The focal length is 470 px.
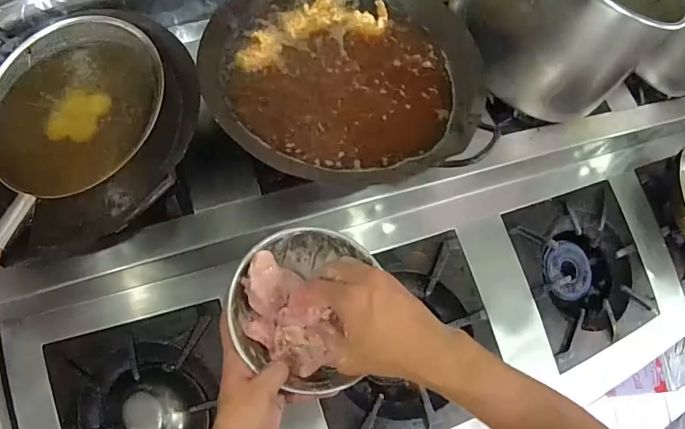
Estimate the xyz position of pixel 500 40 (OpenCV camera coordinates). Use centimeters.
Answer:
(26.4, -28.5, 70.8)

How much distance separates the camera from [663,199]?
895 mm

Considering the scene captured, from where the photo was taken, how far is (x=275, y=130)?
61.6 cm

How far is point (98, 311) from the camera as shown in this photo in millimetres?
675

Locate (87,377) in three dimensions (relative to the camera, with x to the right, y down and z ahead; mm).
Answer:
(-391, 252, 622)

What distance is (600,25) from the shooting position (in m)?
0.598

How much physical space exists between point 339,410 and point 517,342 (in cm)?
32.1

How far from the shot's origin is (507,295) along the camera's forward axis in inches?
30.40

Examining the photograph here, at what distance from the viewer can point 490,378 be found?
13.83 inches

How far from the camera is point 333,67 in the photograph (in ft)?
2.200

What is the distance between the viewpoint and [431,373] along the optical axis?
13.82 inches

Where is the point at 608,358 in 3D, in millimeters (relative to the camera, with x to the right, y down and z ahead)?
(510, 262, 760)

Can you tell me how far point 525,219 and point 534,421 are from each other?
0.550 metres

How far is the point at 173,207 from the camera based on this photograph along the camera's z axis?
0.627 meters
